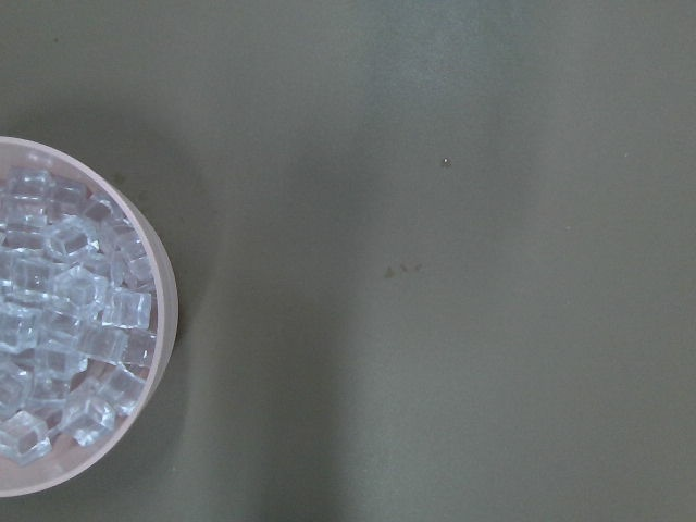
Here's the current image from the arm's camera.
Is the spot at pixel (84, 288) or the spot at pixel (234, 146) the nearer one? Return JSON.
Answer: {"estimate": "spot at pixel (84, 288)"}
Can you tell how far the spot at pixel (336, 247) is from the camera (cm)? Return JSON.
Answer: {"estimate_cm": 36.2}
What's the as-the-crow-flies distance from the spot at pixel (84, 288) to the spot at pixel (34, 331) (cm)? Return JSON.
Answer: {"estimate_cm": 3.6}
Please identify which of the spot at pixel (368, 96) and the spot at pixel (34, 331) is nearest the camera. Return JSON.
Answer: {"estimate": "spot at pixel (34, 331)"}
